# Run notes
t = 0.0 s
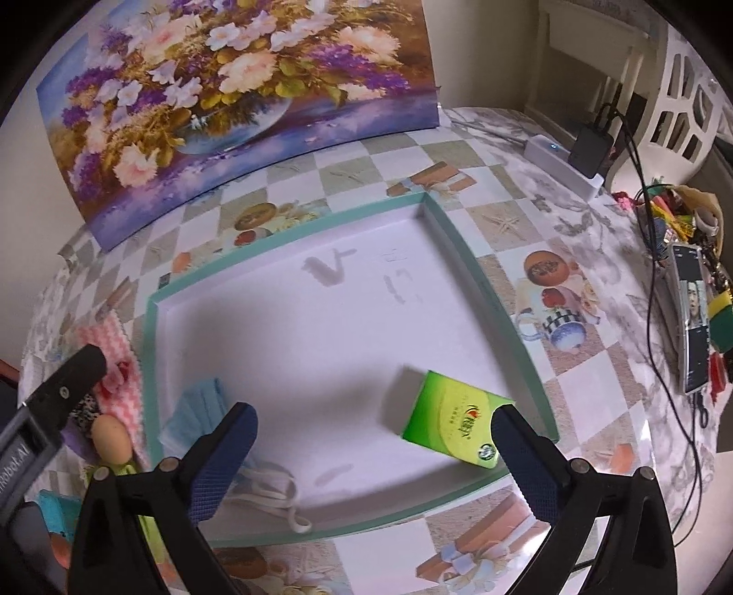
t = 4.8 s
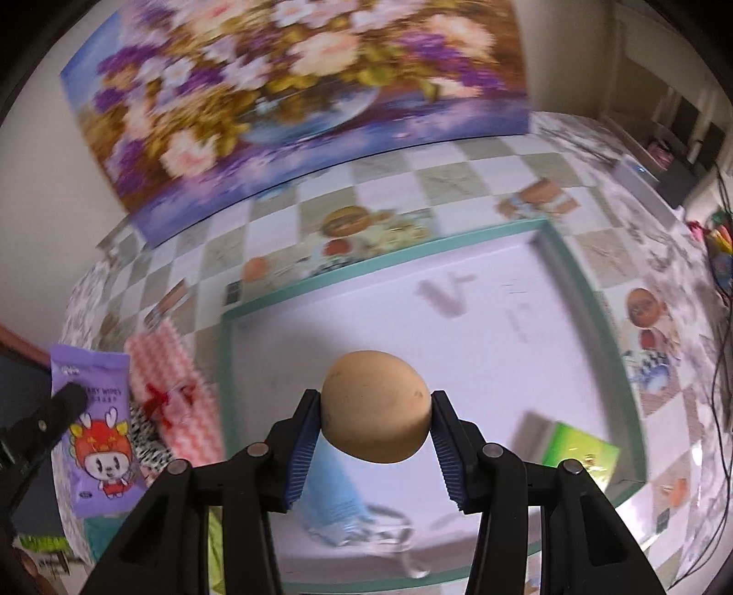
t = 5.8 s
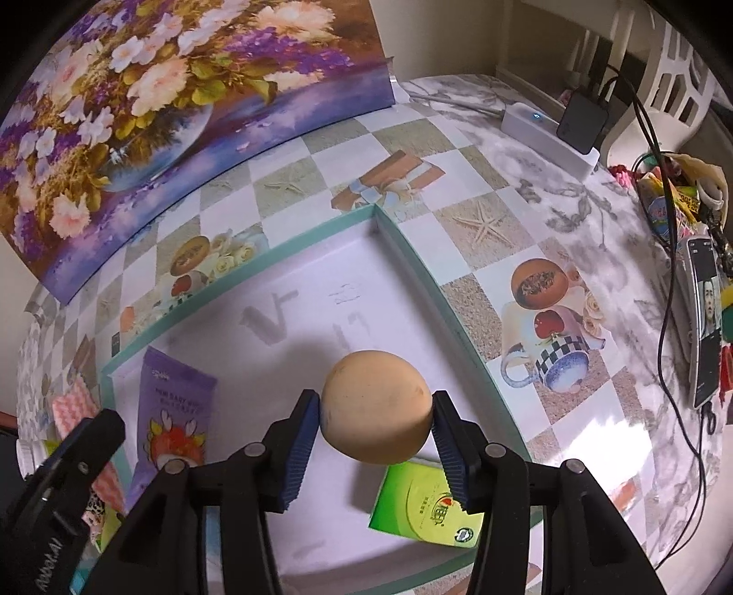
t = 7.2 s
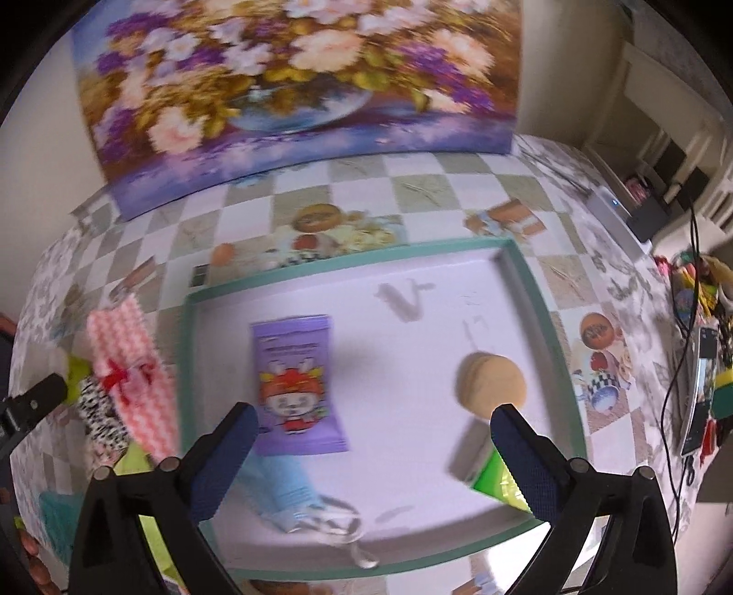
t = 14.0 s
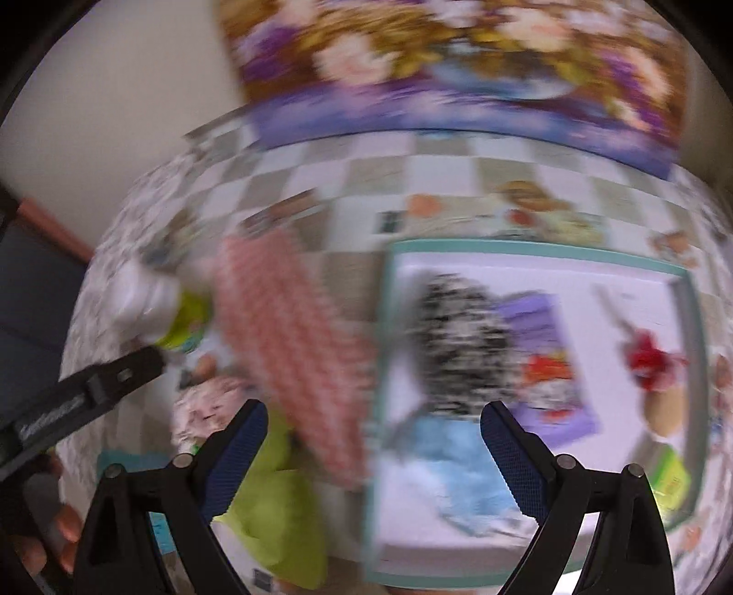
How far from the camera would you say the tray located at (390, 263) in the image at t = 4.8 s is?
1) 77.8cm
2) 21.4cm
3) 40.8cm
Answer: 2) 21.4cm
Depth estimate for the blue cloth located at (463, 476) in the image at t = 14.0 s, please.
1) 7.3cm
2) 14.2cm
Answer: 2) 14.2cm
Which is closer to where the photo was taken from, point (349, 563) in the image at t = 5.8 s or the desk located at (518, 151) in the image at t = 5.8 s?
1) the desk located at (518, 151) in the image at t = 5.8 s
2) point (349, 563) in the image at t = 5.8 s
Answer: 2) point (349, 563) in the image at t = 5.8 s
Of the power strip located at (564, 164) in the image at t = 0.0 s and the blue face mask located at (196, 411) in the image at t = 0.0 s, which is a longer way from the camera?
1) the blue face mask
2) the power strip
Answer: 2) the power strip
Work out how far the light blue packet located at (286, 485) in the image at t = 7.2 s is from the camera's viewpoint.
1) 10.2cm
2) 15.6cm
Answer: 2) 15.6cm
